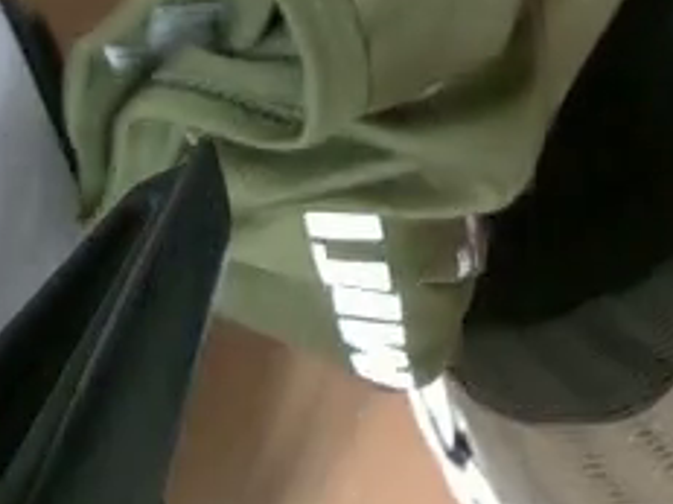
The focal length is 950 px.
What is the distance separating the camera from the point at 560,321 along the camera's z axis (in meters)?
0.545

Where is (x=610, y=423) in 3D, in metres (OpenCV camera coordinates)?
(0.125, 0.078, 0.413)

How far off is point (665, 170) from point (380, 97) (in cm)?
49.3

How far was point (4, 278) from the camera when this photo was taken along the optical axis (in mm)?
466

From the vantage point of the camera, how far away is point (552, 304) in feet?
1.872

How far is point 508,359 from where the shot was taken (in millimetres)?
491

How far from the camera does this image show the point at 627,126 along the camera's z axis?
2.183 feet

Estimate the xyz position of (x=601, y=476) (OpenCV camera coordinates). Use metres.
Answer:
(0.108, 0.091, 0.370)

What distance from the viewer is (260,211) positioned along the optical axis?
0.245m

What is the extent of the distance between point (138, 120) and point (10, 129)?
0.231m

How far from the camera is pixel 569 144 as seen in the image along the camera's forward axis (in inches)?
26.62

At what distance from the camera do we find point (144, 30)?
0.818 ft

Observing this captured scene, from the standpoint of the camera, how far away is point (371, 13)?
0.610ft

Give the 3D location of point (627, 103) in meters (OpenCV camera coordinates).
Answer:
(0.217, -0.111, 0.669)
